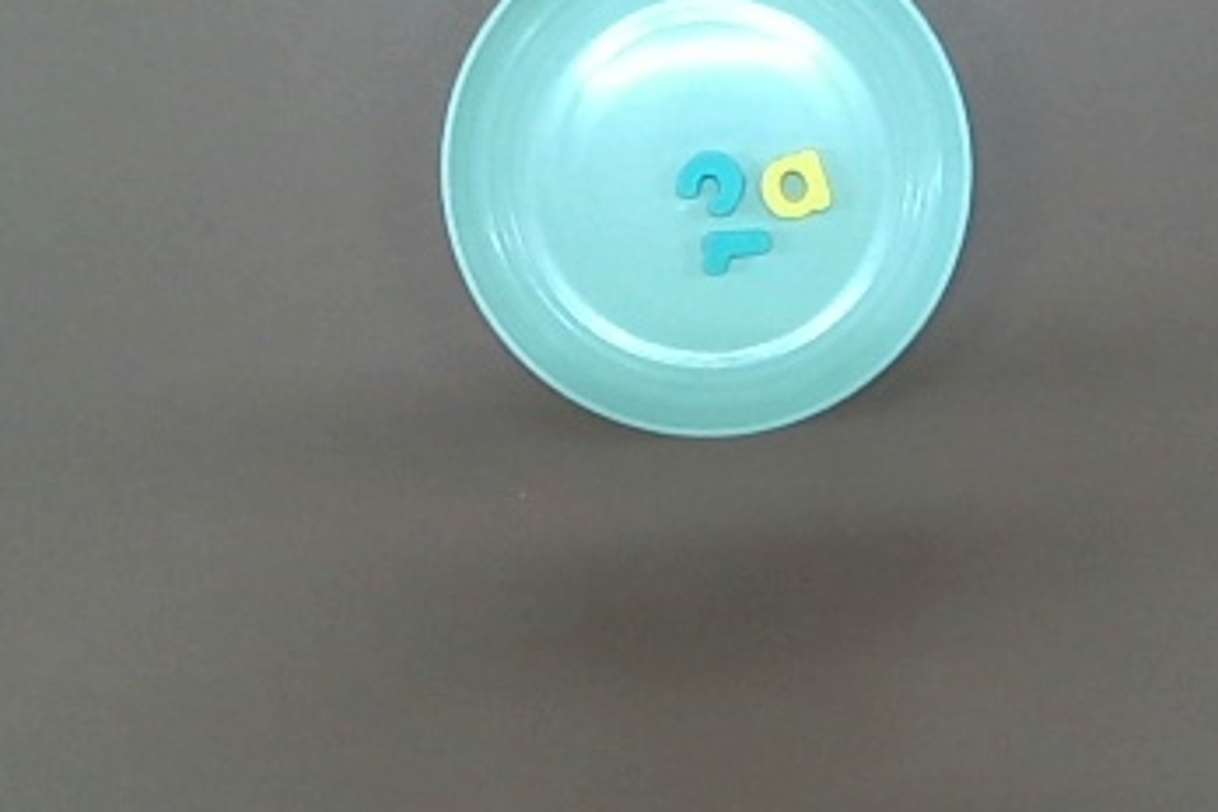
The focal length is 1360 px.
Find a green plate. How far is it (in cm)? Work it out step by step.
Location: (708, 169)
Opposite edges: (442, 171), (971, 171)
Apparent size = 971 - 442 = 529 px
Actual size ≈ 19.7 cm
Distance from the camera = focal length * actual size / apparent size = 1360 * 19.7 / 529 = 50.6 cm
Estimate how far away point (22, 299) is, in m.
0.55
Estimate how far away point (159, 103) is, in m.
0.53
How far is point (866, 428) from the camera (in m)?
0.55
